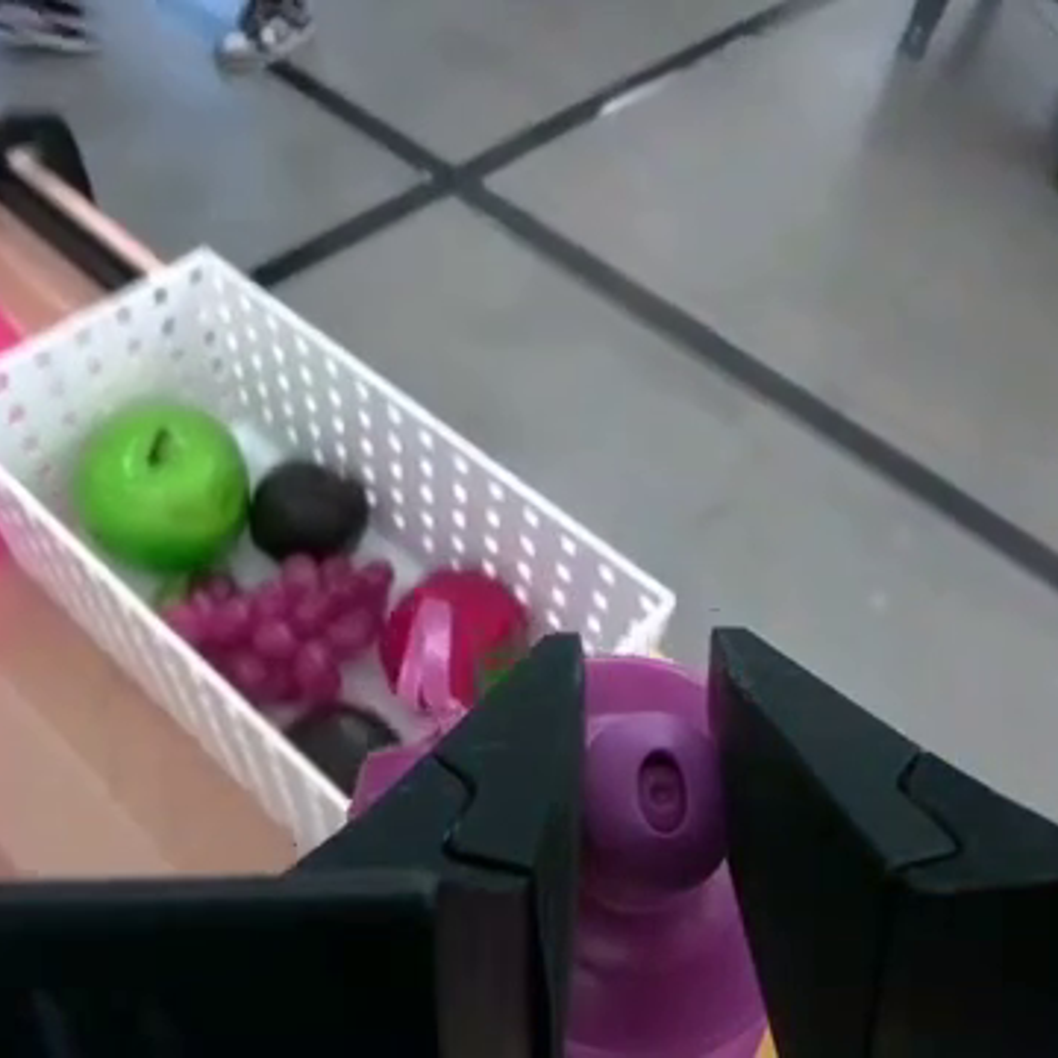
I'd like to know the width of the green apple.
3.0 inches

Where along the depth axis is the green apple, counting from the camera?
17.1 inches

